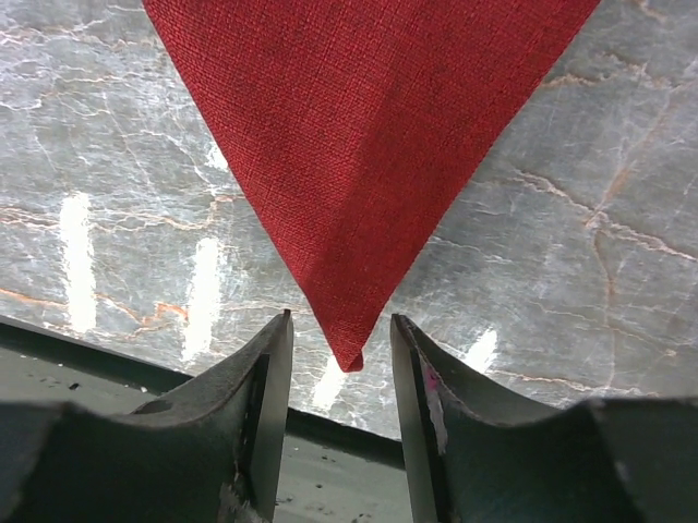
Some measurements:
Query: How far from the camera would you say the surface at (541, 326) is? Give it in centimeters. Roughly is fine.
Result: ~16 centimeters.
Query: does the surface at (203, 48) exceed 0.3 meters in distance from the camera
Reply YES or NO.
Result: NO.
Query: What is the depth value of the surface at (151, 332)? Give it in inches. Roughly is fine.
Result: ~7 inches.
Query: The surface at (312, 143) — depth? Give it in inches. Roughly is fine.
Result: ~5 inches.
